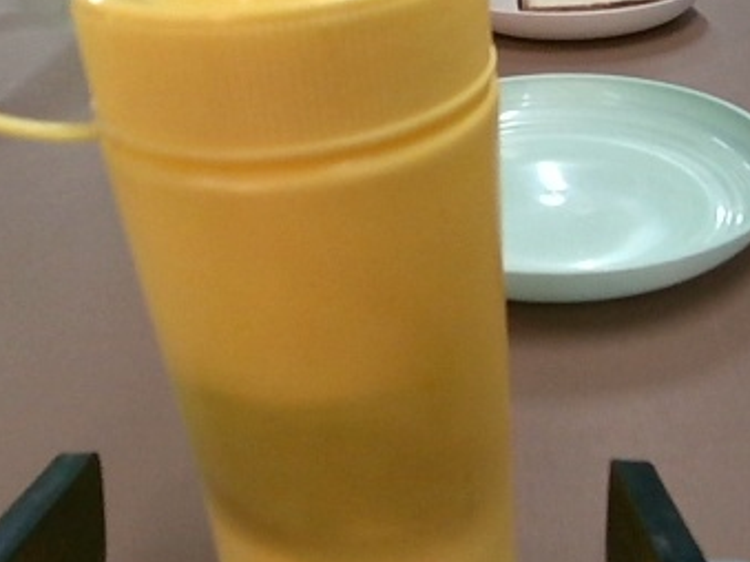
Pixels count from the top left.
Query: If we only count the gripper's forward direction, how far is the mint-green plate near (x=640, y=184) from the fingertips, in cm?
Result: 23.1 cm.
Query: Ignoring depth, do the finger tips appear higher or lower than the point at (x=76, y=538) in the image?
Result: Higher.
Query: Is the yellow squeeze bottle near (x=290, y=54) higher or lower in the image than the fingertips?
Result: Higher.
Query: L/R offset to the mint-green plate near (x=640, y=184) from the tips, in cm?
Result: 11.3 cm right.
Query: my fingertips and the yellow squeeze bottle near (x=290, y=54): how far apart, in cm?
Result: 9.5 cm.
